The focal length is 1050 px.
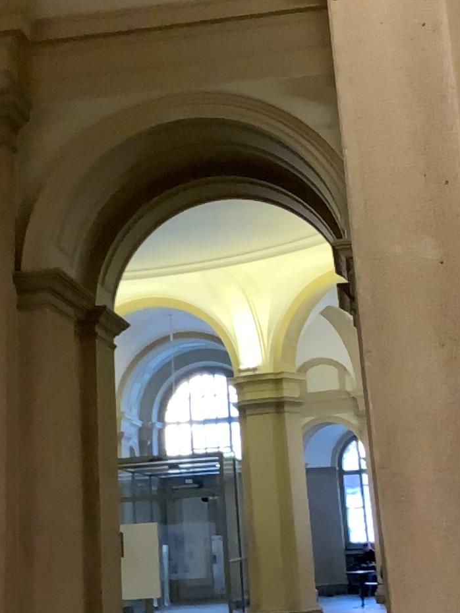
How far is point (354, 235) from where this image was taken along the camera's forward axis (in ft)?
5.33

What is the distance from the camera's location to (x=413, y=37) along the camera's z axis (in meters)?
1.64

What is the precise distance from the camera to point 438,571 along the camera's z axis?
1.50m

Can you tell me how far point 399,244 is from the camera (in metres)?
1.58

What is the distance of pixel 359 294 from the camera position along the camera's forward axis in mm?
1568

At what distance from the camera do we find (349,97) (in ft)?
5.42
